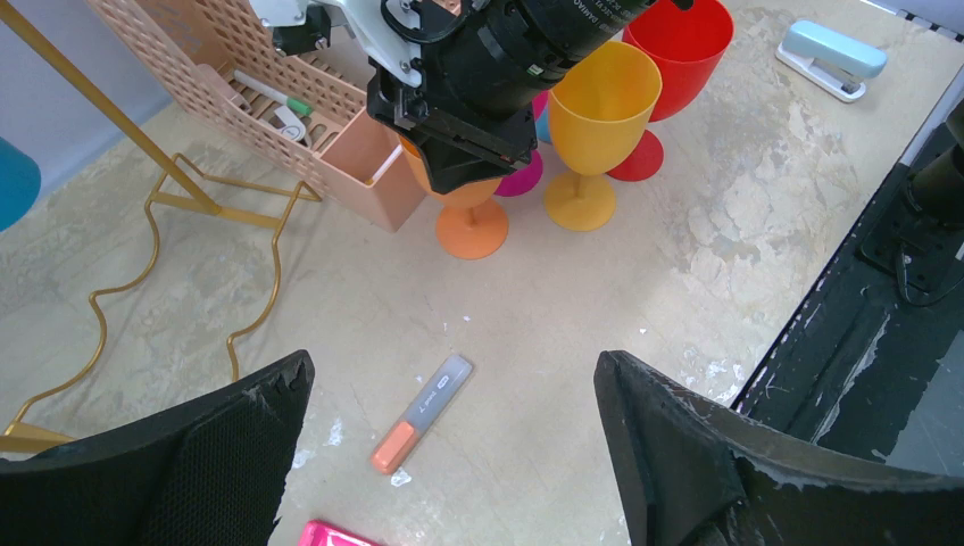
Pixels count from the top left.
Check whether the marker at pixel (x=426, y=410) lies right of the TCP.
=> no
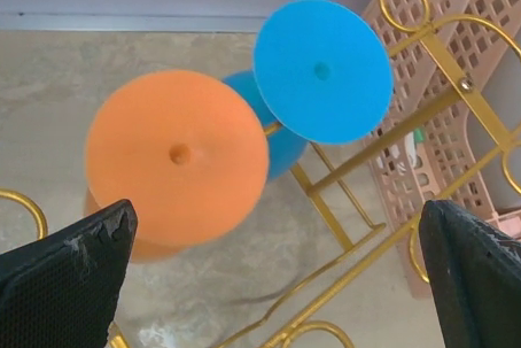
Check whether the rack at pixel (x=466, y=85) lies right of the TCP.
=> yes
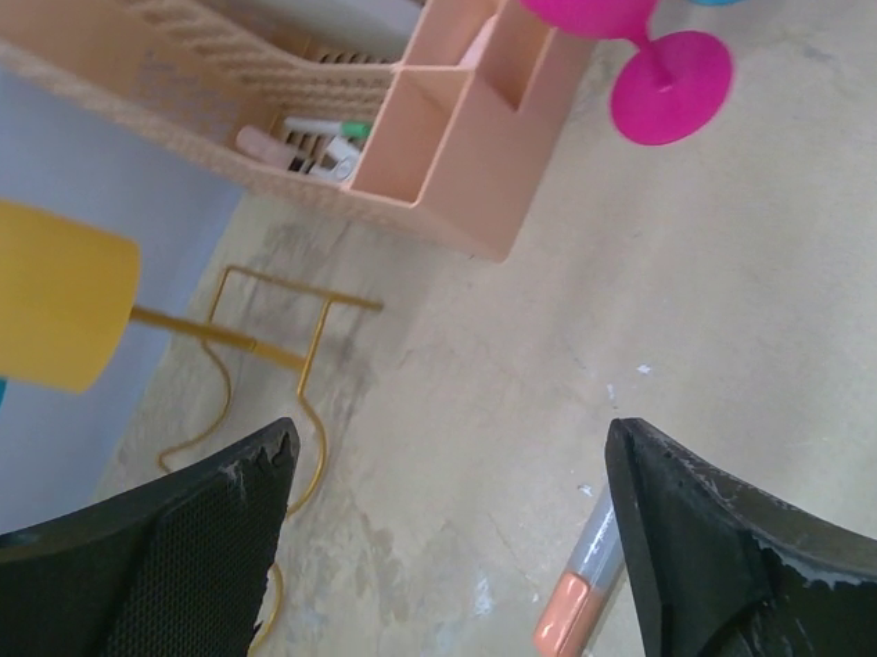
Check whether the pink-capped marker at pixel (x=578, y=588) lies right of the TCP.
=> yes
